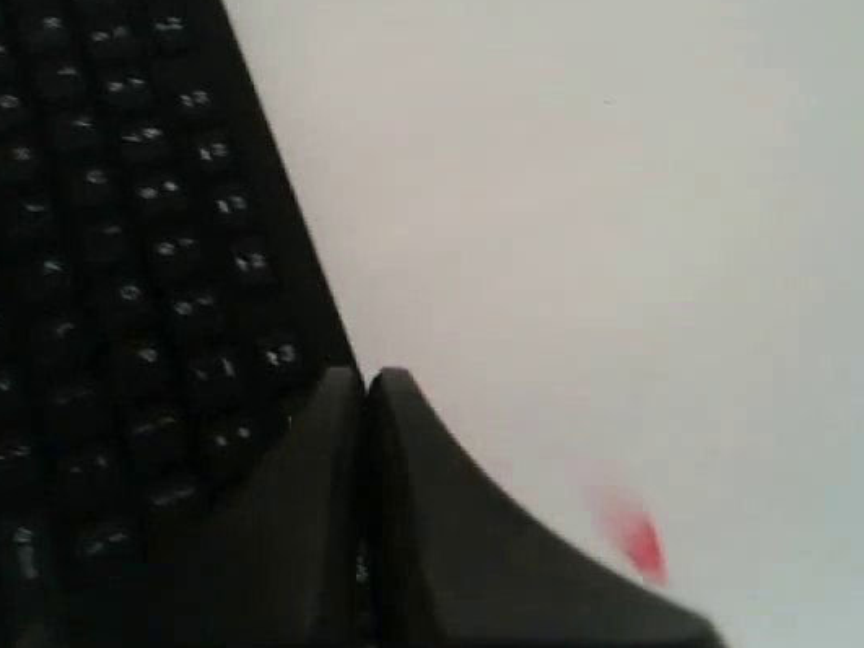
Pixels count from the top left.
How far does the black keyboard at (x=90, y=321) sit from the gripper fingertips, in inches?
Answer: Looks like 5.2 in.
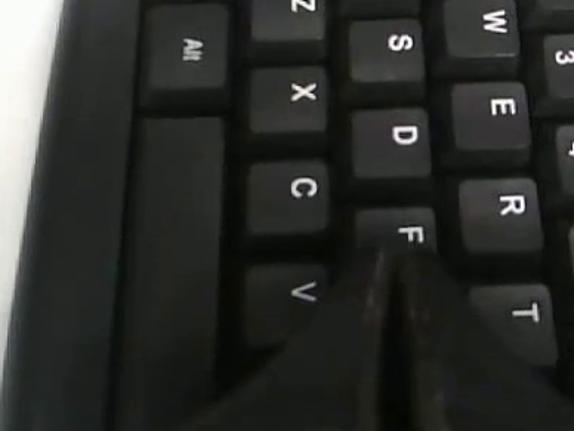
How far does the keyboard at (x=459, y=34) sit from the gripper fingertips, in inches?
Answer: Looks like 2.3 in.
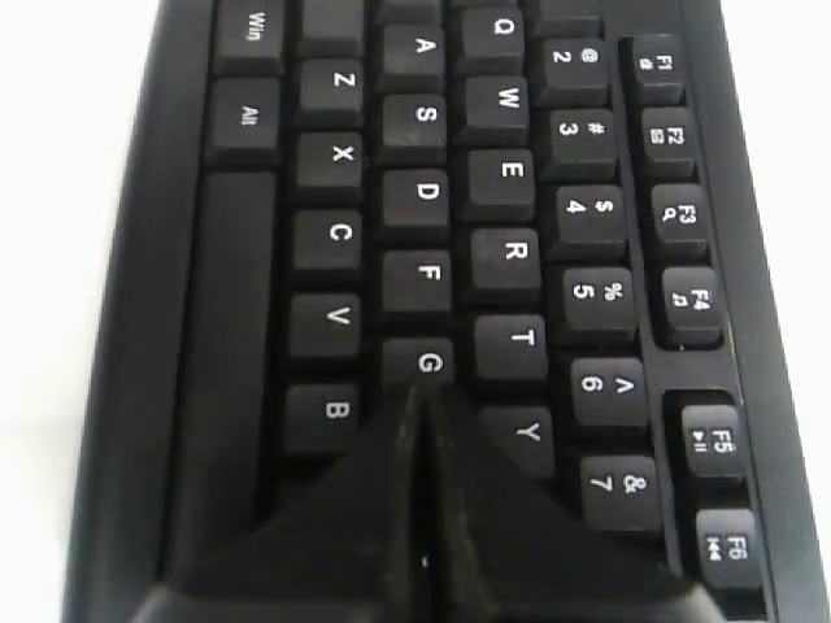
How far does the keyboard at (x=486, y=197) sit from the gripper fingertips, in inches?
Answer: Looks like 2.3 in.
